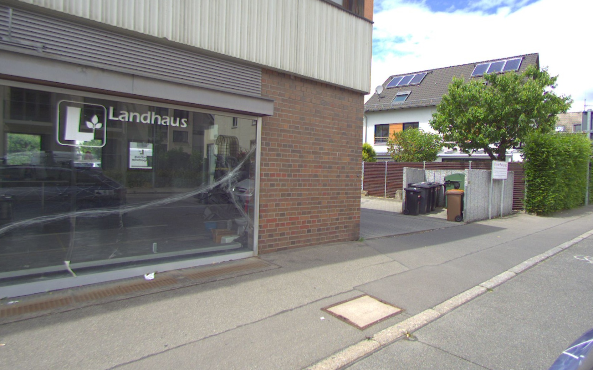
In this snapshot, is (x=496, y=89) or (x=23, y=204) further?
(x=496, y=89)

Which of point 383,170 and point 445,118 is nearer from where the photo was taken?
point 445,118

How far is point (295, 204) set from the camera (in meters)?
6.34

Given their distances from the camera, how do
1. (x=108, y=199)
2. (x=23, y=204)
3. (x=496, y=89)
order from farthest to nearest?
(x=496, y=89)
(x=108, y=199)
(x=23, y=204)

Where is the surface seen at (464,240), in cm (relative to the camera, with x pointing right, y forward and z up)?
(370, 794, -119)

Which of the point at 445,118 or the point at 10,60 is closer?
the point at 10,60

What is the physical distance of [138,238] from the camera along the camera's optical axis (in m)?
6.51

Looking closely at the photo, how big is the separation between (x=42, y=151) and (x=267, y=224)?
36.6ft

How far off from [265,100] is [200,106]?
977 mm

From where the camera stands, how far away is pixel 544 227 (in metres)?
10.2

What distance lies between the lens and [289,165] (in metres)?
6.18

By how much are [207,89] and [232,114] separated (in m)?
0.72

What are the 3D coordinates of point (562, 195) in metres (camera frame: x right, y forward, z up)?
(9.87, 13.35, -0.38)

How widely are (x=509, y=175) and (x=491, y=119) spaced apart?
3.25 metres

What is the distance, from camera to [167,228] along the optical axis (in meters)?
7.56

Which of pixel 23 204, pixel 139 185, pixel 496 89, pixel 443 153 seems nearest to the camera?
pixel 23 204

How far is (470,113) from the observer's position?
1478 centimetres

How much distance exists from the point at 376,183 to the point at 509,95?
7.34 metres

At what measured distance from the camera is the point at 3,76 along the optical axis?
142 inches

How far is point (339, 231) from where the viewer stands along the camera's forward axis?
7088 millimetres

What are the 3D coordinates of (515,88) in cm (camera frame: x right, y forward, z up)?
(862, 1408, 369)

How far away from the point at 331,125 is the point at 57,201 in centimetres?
1046

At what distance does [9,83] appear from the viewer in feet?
12.1
